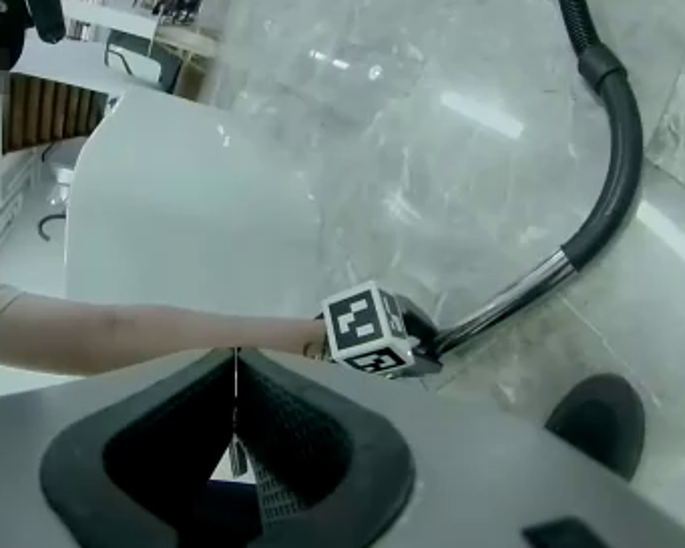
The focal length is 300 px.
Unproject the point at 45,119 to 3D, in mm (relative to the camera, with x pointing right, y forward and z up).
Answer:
(-4117, 2542, 2080)

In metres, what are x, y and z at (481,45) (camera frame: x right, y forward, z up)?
(0.256, 0.423, 0.349)

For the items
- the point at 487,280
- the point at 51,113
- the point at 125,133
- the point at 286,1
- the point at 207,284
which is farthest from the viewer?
the point at 51,113

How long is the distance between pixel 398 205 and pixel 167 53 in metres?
3.755

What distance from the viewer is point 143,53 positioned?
2465mm

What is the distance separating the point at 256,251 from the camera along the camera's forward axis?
0.706 m

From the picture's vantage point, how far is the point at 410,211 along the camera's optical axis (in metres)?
0.544

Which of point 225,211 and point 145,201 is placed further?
point 225,211

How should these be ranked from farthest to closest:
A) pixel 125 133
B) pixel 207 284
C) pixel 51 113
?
1. pixel 51 113
2. pixel 207 284
3. pixel 125 133

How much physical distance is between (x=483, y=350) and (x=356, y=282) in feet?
0.909

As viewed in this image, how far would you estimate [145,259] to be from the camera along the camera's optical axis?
0.578 m

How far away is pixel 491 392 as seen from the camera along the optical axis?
41.4 cm

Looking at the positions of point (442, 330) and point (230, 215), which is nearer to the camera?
point (442, 330)

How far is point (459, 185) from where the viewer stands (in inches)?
18.61

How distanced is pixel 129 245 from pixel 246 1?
8.189 feet

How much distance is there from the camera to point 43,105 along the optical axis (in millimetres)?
2377

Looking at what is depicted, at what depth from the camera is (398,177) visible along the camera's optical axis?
0.569 m

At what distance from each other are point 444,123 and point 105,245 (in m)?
0.700

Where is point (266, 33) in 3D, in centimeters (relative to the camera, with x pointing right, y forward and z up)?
(-32.5, 127.2, 127.6)

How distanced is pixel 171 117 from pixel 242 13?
2.014 m

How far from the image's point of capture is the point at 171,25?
2186mm

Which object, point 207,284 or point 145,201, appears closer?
point 145,201

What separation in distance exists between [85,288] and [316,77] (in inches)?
35.52
